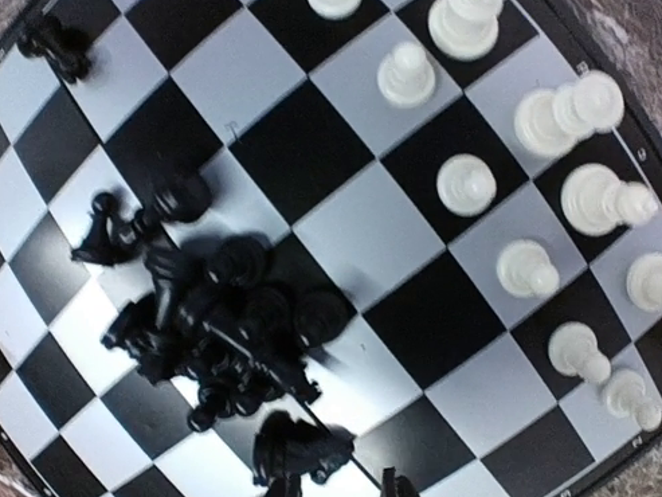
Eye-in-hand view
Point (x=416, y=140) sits 12.5 cm from the camera.
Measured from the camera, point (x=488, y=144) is 12.3 cm away.
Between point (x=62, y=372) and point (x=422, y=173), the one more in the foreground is point (x=422, y=173).
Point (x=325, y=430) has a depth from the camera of 13.8 cm.
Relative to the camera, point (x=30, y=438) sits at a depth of 15.6 cm.
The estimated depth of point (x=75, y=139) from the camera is 13.8 cm.
